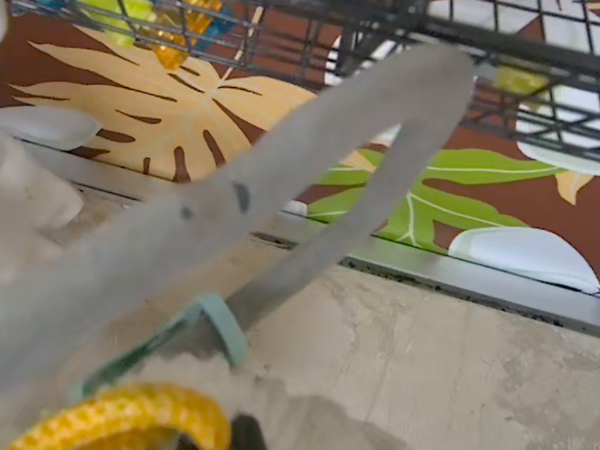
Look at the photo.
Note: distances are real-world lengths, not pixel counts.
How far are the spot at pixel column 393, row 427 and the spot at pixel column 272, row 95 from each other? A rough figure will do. 20 centimeters
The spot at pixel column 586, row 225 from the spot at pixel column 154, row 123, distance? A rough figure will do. 30 centimeters
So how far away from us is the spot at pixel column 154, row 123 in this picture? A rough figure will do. 40 centimeters
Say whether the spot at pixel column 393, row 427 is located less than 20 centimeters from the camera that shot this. No
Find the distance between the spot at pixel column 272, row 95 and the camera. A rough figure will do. 36 centimeters
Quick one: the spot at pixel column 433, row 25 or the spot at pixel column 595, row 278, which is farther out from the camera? The spot at pixel column 595, row 278
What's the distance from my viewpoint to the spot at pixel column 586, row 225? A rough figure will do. 42 centimeters
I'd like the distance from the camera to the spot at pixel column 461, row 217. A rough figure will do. 43 centimeters
